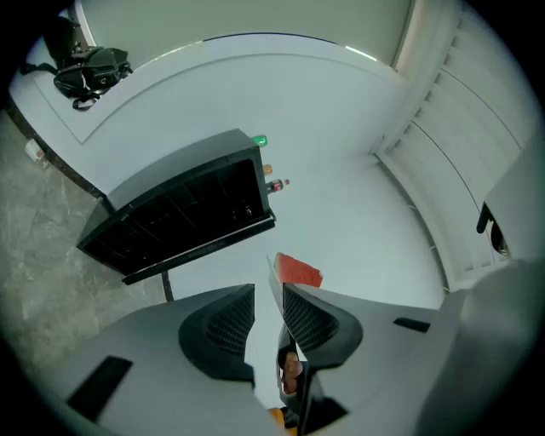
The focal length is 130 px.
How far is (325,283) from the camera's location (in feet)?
2.59

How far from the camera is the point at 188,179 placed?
358 millimetres

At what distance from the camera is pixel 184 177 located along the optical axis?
1.156 feet

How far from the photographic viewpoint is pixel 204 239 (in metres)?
0.60

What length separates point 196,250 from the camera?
58.0 cm

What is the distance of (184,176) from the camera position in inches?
13.84

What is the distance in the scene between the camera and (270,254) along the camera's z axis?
0.89 m
